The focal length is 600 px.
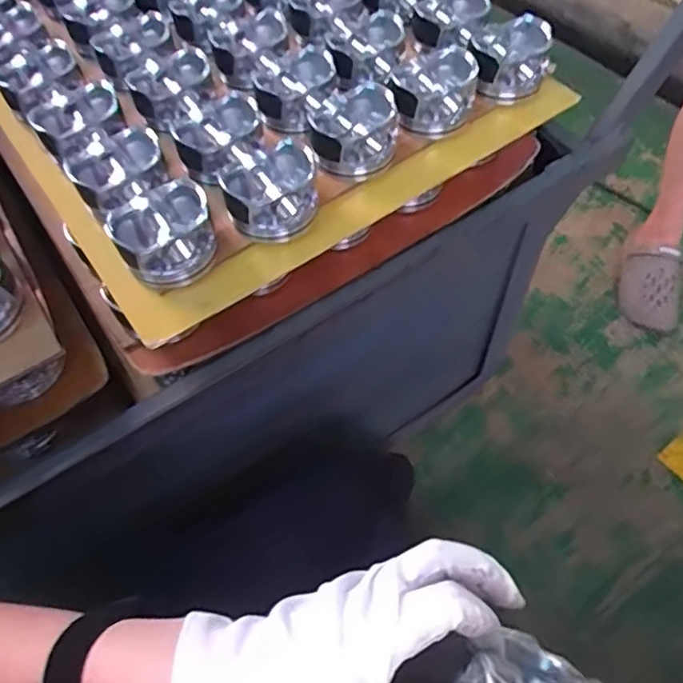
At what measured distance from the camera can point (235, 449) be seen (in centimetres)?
64.8

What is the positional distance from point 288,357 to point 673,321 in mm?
1061

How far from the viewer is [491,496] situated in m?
1.121

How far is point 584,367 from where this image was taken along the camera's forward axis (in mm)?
1270

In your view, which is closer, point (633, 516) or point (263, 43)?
point (263, 43)

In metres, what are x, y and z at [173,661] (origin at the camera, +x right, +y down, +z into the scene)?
(-0.078, 0.148, 0.275)

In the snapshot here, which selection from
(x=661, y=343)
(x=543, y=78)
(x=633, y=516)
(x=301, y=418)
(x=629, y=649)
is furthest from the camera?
(x=661, y=343)

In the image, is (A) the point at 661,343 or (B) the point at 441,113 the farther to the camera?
(A) the point at 661,343

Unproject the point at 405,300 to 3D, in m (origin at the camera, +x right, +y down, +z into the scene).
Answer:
(0.067, -0.043, 0.618)

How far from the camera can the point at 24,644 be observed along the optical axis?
29.8cm

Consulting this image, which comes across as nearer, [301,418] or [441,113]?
[441,113]

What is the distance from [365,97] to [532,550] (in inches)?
32.64

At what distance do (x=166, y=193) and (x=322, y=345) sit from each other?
196 mm

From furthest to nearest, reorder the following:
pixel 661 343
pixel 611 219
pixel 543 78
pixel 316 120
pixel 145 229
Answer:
pixel 611 219 > pixel 661 343 > pixel 543 78 > pixel 316 120 > pixel 145 229

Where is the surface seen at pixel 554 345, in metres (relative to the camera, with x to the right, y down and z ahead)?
(0.464, 0.010, 1.296)

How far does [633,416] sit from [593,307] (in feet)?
0.900

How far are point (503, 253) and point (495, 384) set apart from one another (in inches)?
23.65

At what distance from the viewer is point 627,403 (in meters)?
1.217

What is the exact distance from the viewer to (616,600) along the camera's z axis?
3.319 feet

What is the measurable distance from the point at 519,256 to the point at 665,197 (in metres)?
0.716

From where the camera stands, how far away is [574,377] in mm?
1260

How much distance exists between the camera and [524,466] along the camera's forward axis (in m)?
1.157

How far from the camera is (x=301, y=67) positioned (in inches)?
23.75
